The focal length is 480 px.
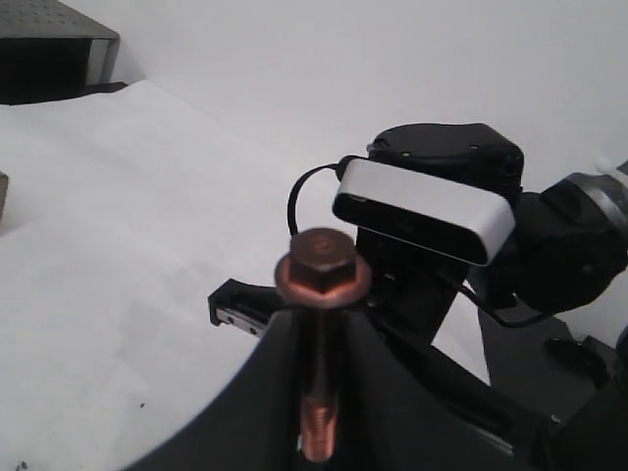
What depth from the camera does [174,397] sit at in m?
0.32

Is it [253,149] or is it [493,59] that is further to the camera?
[253,149]

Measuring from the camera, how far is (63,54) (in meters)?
0.67

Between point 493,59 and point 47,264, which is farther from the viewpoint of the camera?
point 493,59

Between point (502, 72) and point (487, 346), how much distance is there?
0.34 meters

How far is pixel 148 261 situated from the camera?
1.395ft

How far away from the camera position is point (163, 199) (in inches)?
20.50

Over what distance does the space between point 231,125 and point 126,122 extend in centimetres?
17.6

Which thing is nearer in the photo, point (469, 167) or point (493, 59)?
point (469, 167)

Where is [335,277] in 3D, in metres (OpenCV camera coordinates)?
(0.004, 0.012, 0.093)

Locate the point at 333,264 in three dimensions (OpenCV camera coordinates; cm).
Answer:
(0.4, 1.0, 9.2)

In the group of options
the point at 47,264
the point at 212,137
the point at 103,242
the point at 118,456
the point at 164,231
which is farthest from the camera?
the point at 212,137

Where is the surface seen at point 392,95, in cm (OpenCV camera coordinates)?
(11.0, -16.7, 68.0)

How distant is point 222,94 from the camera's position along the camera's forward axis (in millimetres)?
757

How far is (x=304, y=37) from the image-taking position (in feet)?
2.26

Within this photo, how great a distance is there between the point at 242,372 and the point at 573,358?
0.67 metres

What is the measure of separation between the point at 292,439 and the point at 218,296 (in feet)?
0.58

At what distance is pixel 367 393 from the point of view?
80 millimetres

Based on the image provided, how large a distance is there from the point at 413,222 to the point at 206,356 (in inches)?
8.97

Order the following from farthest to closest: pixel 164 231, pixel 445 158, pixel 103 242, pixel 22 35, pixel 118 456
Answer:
pixel 22 35 > pixel 164 231 > pixel 103 242 > pixel 118 456 > pixel 445 158

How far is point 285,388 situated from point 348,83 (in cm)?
65.0

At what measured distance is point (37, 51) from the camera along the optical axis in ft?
2.05

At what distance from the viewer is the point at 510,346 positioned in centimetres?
58.6
